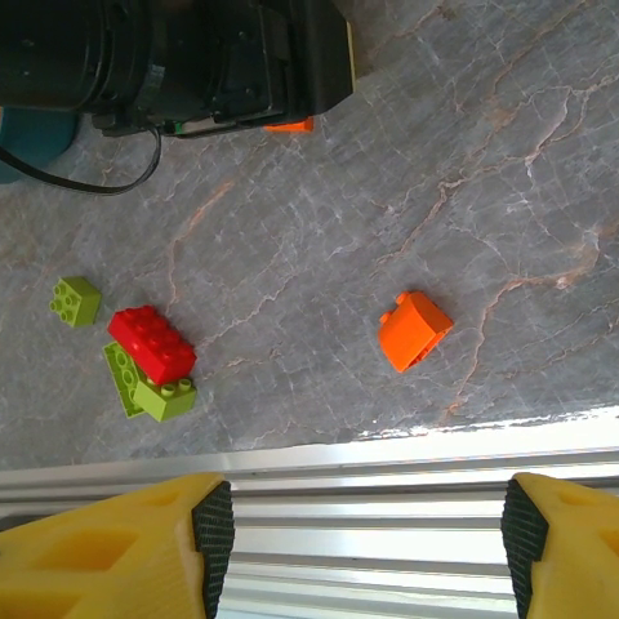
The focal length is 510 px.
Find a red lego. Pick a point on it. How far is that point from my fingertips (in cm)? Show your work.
Where the fingertips would meet: at (367, 494), depth ≈ 9.3 cm
Red lego: at (163, 355), depth ≈ 36.6 cm
Ahead = object depth - fingertip depth = 36.6 - 9.3 = 27.3 cm
Right of the fingertips ≈ -14.8 cm
Down from the fingertips ≈ 0.1 cm
Distance = √(ahead² + right² + down²) = √(27.3² + (-14.8)² + 0.1²) = 31.1 cm
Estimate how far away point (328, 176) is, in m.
0.32
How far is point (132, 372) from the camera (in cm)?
40.8
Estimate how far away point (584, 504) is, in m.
0.08
